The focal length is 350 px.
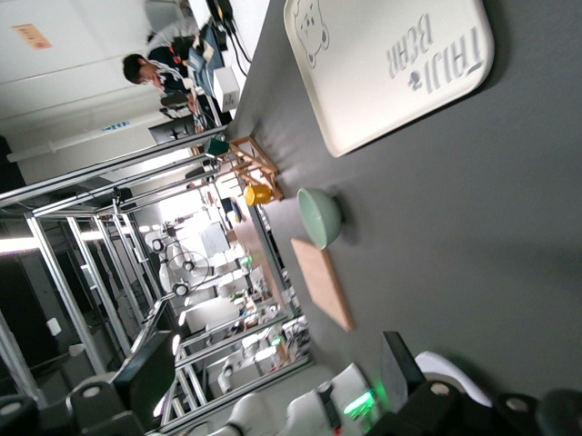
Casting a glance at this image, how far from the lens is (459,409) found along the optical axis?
0.10m

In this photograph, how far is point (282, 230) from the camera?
1.38 metres

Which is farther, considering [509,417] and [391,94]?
[391,94]

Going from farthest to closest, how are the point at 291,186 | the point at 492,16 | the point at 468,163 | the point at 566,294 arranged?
1. the point at 291,186
2. the point at 468,163
3. the point at 566,294
4. the point at 492,16

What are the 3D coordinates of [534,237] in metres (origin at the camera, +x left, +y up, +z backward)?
(-0.209, -0.016, -0.304)

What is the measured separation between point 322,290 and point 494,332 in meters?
0.68

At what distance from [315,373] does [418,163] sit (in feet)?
4.69

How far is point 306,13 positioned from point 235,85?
2.445ft

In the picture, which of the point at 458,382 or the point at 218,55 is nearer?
the point at 458,382

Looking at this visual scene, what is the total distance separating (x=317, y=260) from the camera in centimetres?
97.1

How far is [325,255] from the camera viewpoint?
91.5cm

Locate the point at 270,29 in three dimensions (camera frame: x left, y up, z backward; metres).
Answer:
(0.048, 0.386, -0.711)

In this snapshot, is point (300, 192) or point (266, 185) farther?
point (266, 185)

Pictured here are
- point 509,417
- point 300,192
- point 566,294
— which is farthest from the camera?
point 300,192

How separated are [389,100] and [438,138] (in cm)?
8.5

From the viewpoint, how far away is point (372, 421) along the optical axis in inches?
38.26

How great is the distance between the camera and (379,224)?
57.6cm

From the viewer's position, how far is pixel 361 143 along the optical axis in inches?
20.23

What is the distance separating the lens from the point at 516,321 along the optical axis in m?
0.36

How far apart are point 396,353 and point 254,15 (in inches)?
33.57

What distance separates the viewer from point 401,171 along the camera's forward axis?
459 mm

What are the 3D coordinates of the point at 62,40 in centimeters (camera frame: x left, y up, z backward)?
(224.6, 173.6, -337.6)

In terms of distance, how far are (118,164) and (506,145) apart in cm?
151.0
